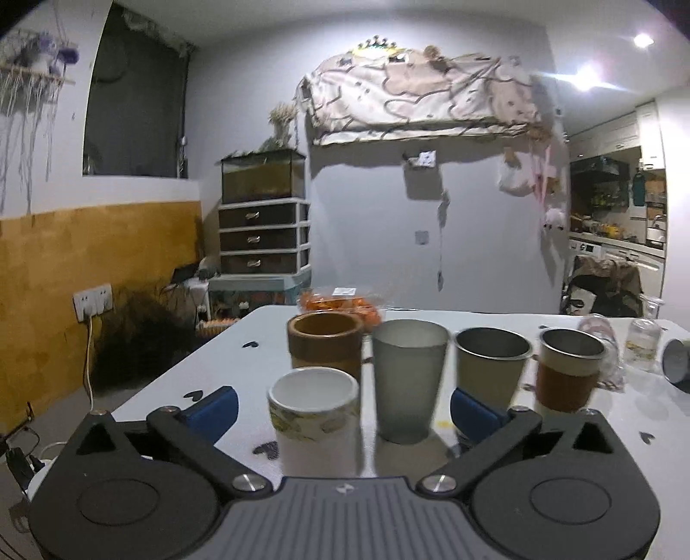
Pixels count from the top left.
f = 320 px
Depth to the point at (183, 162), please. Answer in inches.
around 51.4 in
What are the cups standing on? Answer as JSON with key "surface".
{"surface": "white table"}
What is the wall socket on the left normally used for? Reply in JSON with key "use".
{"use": "supplying electricity to plugged-in devices"}
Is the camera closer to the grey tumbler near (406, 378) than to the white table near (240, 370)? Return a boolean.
true
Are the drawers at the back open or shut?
The drawers are shut.
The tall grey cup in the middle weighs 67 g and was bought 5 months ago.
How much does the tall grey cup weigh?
The tall grey cup weighs 67 g.
